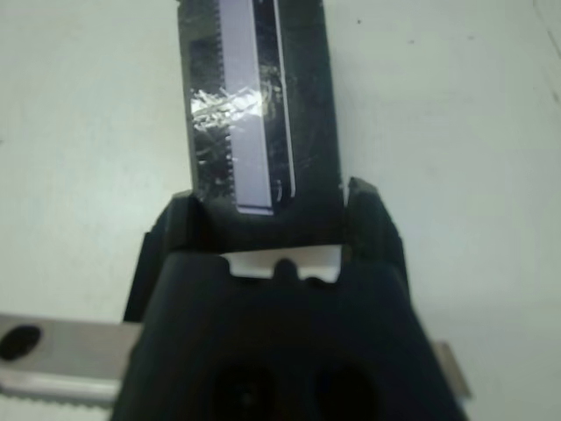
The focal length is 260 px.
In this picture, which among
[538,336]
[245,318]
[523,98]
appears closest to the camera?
[245,318]

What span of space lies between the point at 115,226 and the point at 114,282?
2.5cm

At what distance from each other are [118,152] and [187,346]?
11.6cm

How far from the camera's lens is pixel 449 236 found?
120 mm

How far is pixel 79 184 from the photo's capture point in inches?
4.86

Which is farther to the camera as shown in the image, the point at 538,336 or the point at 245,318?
the point at 538,336

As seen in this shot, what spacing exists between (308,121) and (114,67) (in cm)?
11.5

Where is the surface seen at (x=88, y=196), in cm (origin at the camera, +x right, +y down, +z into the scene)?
(-8.4, -0.7, 12.2)

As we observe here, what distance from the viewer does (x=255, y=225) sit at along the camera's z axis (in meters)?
0.093

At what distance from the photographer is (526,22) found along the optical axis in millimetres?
144

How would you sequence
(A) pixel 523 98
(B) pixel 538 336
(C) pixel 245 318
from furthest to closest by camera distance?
(A) pixel 523 98, (B) pixel 538 336, (C) pixel 245 318

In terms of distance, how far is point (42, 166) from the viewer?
0.411ft

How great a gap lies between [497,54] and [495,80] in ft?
0.058

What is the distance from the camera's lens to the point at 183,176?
12.4 centimetres

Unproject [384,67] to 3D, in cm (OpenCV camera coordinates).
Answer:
(6.5, -7.9, 14.1)

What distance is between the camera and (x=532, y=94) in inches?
5.27

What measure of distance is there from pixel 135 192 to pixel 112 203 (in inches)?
0.45

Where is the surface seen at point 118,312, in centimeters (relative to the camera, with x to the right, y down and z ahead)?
(-6.4, 4.4, 11.3)

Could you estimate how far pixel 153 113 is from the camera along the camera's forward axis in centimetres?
13.2

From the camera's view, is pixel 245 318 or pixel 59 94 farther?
pixel 59 94

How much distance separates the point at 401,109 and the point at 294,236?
3.82 inches

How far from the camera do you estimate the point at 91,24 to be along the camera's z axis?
5.70 inches
